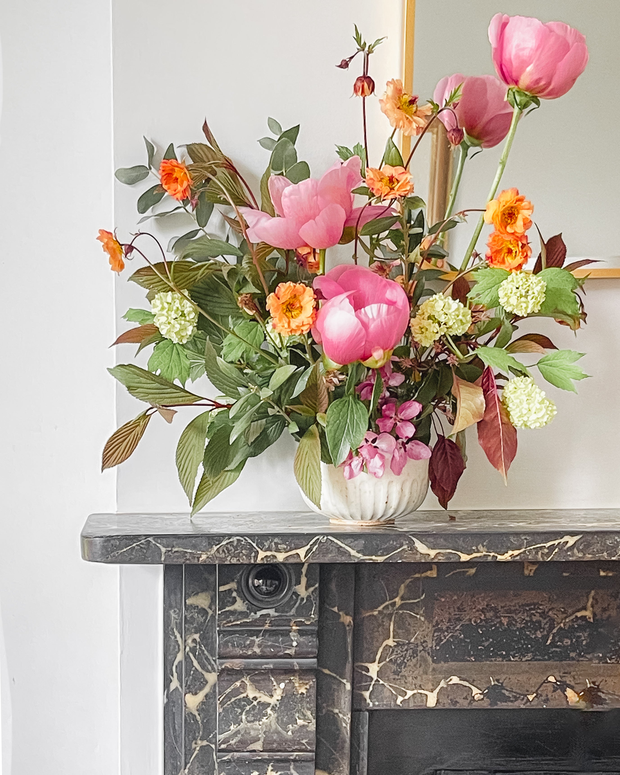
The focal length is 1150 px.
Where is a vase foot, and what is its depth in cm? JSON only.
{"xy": [362, 522], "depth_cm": 135.8}
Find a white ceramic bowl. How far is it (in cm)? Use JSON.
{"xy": [371, 494], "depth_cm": 132.8}
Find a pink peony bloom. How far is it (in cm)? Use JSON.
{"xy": [311, 210], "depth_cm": 124.9}
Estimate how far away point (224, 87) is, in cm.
148.9
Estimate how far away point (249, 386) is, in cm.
130.6
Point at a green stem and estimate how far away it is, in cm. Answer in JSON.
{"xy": [494, 183], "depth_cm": 135.3}
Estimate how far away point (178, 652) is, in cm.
141.0
